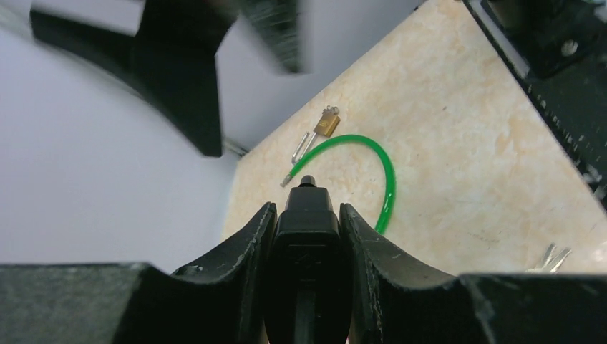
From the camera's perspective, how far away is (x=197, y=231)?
79.4cm

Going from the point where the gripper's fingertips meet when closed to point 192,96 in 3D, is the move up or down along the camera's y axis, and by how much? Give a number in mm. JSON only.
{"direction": "up", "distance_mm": 65}

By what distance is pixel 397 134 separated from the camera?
0.476m

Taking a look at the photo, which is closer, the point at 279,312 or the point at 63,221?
the point at 279,312

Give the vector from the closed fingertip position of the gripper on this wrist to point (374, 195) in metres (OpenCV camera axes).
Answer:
(0.096, 0.015, 0.307)

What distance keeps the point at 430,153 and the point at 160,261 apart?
0.615 m

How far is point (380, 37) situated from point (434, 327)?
73.7 cm

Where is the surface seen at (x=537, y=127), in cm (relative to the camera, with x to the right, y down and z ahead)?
(24.0, -4.7, 32.1)

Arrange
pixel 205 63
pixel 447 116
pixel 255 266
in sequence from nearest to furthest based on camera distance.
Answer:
1. pixel 255 266
2. pixel 205 63
3. pixel 447 116

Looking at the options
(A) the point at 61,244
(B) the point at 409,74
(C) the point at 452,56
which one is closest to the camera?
(C) the point at 452,56

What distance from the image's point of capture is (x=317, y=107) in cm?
72.2

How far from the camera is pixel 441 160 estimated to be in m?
0.393

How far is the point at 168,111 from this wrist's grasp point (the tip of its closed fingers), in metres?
0.099

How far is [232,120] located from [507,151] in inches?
29.76

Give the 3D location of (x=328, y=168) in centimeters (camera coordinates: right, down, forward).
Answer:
(3.6, -0.6, 57.6)

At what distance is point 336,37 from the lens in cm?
70.7

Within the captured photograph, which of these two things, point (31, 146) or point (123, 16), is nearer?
point (31, 146)

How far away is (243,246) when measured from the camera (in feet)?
0.305

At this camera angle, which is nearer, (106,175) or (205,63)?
(205,63)

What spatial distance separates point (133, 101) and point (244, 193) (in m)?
0.400

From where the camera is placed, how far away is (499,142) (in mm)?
346

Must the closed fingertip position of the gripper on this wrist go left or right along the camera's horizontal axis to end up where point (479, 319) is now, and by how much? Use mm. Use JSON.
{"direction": "right", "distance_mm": 20}

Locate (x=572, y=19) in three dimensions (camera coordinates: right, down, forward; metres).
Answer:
(0.286, -0.165, 0.332)

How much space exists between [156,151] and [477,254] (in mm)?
780

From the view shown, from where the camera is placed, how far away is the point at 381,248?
0.092 m

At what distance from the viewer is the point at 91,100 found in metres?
0.754

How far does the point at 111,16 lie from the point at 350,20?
529 millimetres
